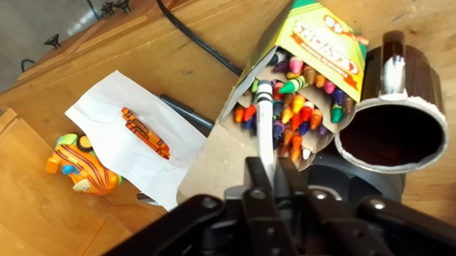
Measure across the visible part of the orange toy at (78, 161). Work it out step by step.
True size ≈ 11.6 cm
Endpoints: (55, 146), (116, 187)
Apparent size = sqrt((116 - 55)^2 + (187 - 146)^2) = 73 px
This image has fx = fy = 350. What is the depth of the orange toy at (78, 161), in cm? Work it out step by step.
Depth = focal length * true size / apparent size = 350 * 11.6 / 73 = 55.6 cm
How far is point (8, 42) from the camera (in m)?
1.739
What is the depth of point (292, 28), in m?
0.252
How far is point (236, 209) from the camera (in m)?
0.127
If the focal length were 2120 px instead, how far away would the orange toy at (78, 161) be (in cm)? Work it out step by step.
Depth = focal length * true size / apparent size = 2120 * 11.6 / 73 = 336.9 cm
